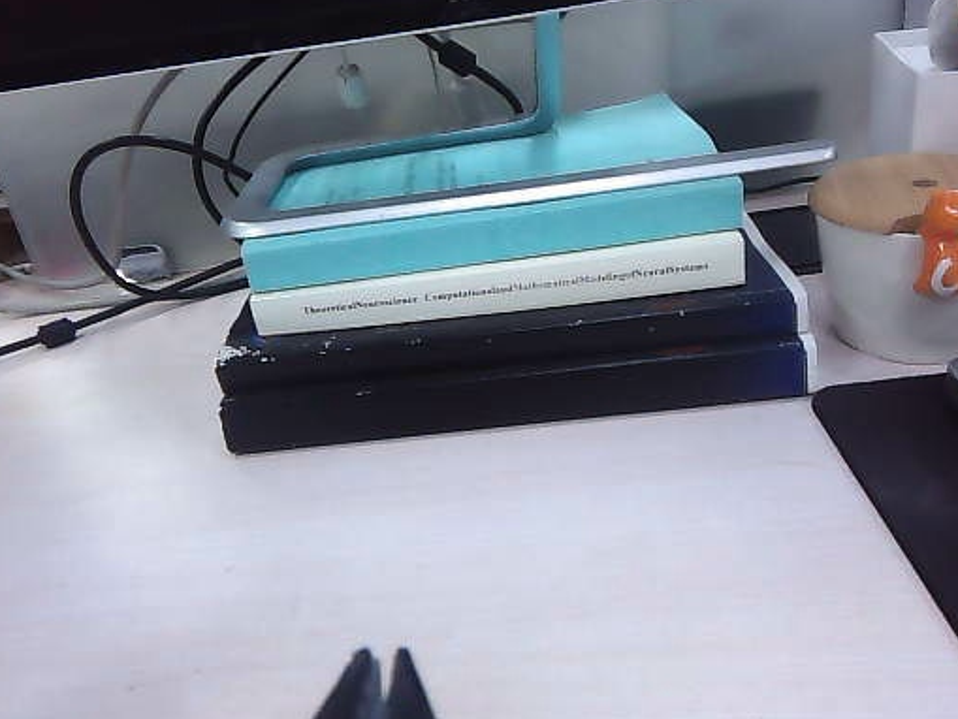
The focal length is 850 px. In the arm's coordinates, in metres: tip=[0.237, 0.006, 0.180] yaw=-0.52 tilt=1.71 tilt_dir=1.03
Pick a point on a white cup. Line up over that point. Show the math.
White cup: at (876, 298)
Where the gripper would land: below the image
Gap right in the image ≈ 0.183 m
Gap up in the image ≈ 0.318 m
Image right, in the arm's axes = (cos(yaw), sin(yaw)) = (cos(-0.52), sin(-0.52)) = (0.868, -0.497)
Image up, in the arm's axes = (-sin(yaw), cos(yaw)) = (0.497, 0.868)
Move = gap right × image right + gap up × image up = 0.183 × (0.868, -0.497) + 0.318 × (0.497, 0.868) = (0.317, 0.185) m
Target = tip + move = (0.237, 0.006) + (0.317, 0.185) = (0.554, 0.191) m
Distance to move = √(0.317² + 0.185²) = 0.367 m
Already lined up (within 0.02 m)? 0.367 ≥ 0.02, so no
